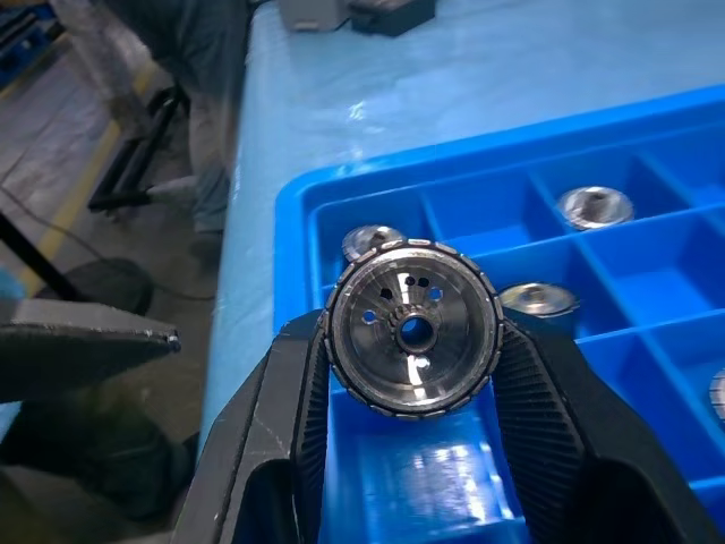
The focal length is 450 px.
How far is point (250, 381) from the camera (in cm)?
7.2
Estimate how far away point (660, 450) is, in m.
0.060
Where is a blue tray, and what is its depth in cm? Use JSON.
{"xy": [424, 481], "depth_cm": 16.5}
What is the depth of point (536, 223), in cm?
21.6
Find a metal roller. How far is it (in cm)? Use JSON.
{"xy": [414, 317], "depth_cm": 8.9}
